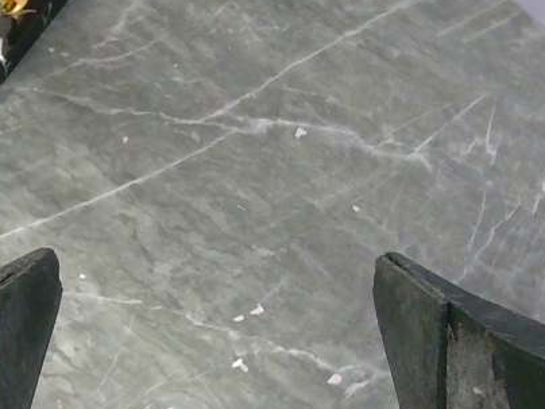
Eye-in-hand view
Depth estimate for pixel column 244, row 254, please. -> Roughly 40.5 centimeters
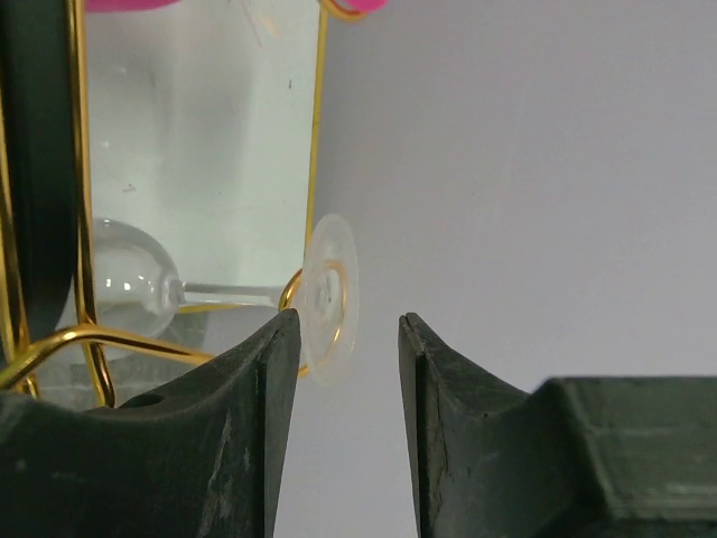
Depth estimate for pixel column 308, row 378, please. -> Roughly 47.6 centimeters
